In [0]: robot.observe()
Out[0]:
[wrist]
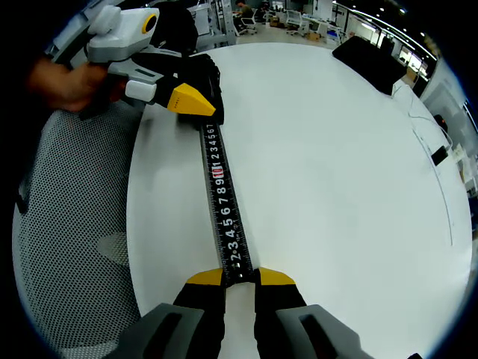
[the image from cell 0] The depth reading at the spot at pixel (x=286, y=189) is 151 mm.
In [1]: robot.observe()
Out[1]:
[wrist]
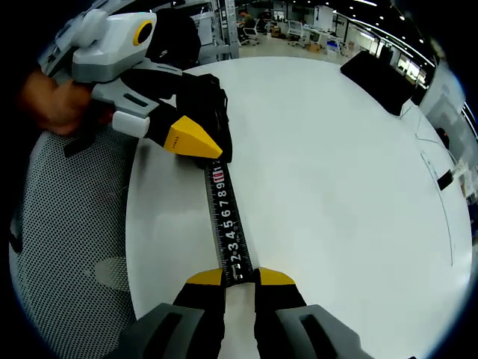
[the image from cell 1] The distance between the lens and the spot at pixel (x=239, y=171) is 171 mm.
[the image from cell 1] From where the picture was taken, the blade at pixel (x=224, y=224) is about 121 mm away.
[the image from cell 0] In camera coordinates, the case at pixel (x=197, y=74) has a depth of 147 mm.
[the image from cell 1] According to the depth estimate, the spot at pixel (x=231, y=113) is 216 mm from the camera.
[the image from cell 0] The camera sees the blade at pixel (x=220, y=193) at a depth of 133 mm.
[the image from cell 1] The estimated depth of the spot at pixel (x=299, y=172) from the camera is 166 mm.
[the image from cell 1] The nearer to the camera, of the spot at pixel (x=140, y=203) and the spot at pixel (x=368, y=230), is the spot at pixel (x=368, y=230).
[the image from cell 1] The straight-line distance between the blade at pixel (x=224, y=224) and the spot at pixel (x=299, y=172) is 101 mm.
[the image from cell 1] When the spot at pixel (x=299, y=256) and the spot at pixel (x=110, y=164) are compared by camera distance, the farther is the spot at pixel (x=110, y=164).
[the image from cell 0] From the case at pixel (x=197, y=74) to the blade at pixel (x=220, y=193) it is 146 mm.
